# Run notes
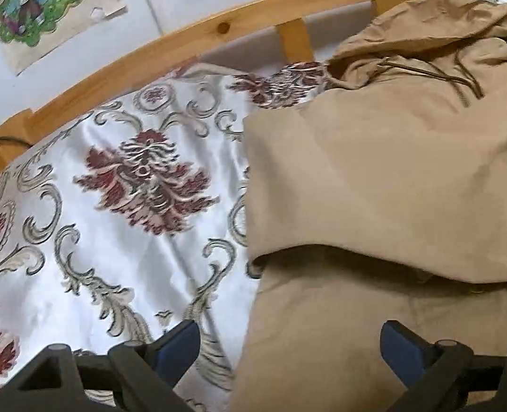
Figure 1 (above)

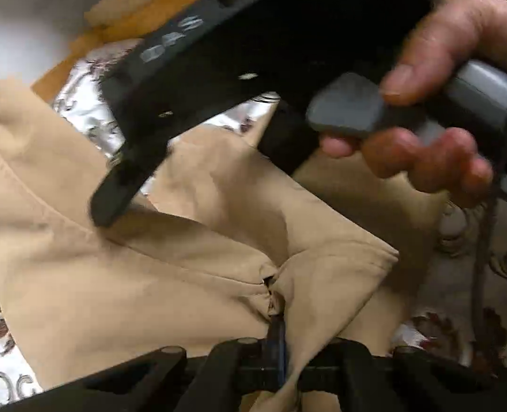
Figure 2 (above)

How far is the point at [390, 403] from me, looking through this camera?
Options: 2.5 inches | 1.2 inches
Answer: 2.5 inches
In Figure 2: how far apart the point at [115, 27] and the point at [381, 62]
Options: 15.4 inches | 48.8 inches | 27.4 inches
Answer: 27.4 inches
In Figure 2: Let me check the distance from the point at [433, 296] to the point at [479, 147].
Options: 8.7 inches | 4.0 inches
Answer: 4.0 inches
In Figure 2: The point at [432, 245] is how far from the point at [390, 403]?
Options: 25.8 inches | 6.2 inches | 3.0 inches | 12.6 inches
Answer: 6.2 inches
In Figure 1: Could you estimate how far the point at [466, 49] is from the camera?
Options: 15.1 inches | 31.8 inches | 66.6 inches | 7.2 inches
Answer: 15.1 inches
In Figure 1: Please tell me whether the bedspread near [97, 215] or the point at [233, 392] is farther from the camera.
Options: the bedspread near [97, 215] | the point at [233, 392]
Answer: the bedspread near [97, 215]
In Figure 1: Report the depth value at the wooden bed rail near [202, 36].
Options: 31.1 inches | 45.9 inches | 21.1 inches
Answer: 21.1 inches
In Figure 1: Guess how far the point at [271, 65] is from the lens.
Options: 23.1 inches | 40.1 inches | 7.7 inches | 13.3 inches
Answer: 23.1 inches
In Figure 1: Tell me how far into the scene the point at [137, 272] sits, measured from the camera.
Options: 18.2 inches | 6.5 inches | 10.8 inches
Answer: 10.8 inches
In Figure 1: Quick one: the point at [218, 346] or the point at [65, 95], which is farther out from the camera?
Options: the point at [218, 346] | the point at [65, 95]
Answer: the point at [65, 95]
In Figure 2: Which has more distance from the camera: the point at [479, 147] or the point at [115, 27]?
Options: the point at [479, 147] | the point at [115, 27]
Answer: the point at [115, 27]
